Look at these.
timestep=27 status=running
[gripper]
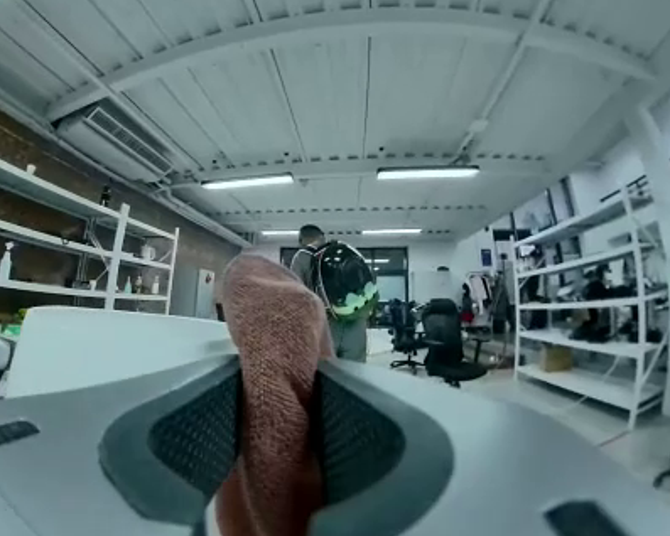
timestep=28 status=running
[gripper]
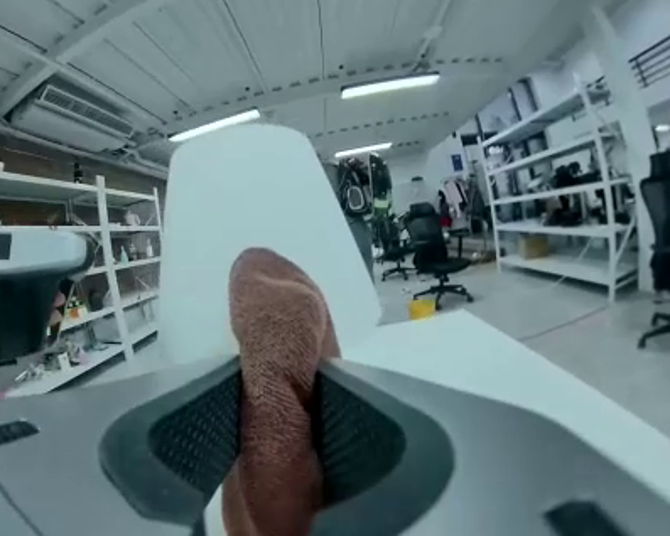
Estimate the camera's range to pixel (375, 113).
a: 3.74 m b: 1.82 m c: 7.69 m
a: 3.74 m
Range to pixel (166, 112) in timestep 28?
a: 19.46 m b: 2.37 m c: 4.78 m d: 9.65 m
b: 2.37 m
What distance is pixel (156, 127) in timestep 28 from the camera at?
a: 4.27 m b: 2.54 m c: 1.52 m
b: 2.54 m
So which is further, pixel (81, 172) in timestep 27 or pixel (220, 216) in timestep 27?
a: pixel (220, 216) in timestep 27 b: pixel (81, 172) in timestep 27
a: pixel (220, 216) in timestep 27
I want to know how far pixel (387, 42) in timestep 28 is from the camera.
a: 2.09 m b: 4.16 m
a: 2.09 m
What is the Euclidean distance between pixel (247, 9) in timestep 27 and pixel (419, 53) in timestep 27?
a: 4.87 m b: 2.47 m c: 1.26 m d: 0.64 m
c: 1.26 m
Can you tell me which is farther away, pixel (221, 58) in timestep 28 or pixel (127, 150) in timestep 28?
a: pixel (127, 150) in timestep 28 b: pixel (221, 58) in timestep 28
a: pixel (127, 150) in timestep 28
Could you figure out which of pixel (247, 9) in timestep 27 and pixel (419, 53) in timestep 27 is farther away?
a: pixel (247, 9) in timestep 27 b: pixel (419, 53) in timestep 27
b: pixel (419, 53) in timestep 27
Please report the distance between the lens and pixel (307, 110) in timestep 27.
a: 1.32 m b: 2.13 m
b: 2.13 m
